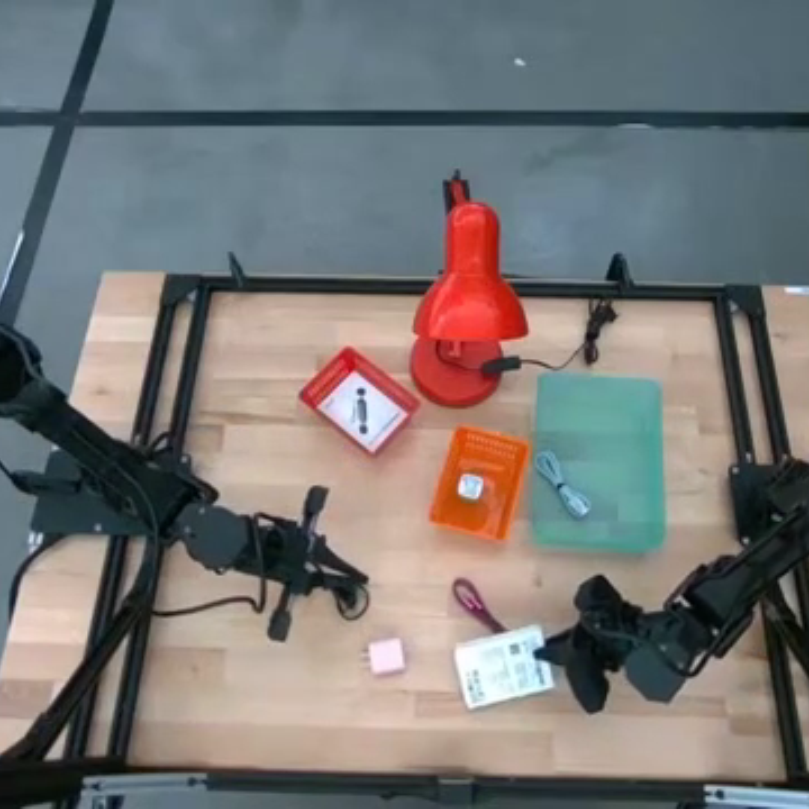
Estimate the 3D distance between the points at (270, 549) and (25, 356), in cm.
32.0
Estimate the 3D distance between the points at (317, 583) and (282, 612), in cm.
5.2
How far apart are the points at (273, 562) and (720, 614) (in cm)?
49.8
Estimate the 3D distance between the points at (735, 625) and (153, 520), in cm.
65.5
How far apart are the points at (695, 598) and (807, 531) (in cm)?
16.8
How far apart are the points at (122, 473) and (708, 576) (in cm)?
65.1
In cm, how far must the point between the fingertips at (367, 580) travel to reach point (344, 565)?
3.6
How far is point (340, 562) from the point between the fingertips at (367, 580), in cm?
4.2
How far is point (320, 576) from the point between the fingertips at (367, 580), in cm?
6.3
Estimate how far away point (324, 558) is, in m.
0.840
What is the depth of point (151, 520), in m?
0.793
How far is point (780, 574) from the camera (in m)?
0.732
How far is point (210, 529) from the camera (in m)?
0.740
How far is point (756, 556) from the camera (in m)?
0.744
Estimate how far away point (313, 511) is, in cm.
84.2
